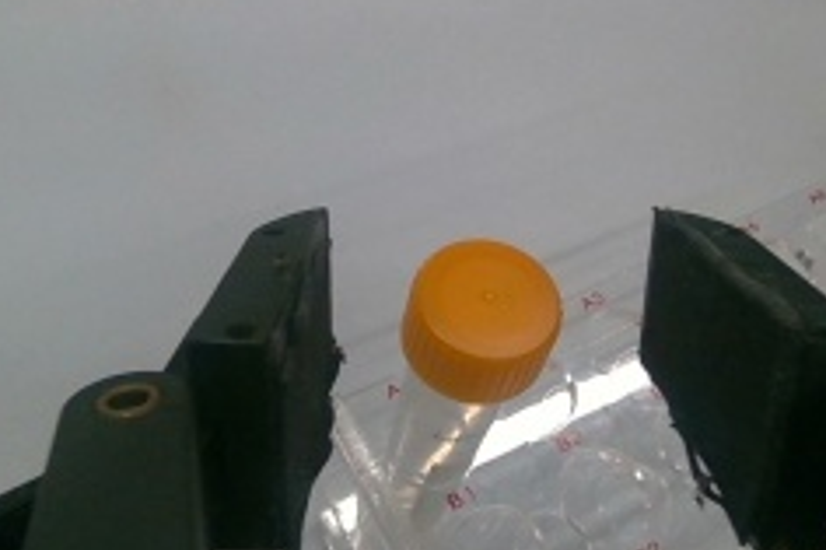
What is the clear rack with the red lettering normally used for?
Holding tubes upright
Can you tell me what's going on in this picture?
Two dark gripper jaws are open on either side of a clear tube with an orange cap, which stands in a transparent rack with red markings on a pale surface.
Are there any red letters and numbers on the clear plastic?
Yes, such as B1 and B2
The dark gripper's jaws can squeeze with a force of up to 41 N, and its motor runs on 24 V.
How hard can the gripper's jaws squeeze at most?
Up to 41 N
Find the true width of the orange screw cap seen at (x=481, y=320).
That'd be about 21mm.
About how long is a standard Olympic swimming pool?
50 metres
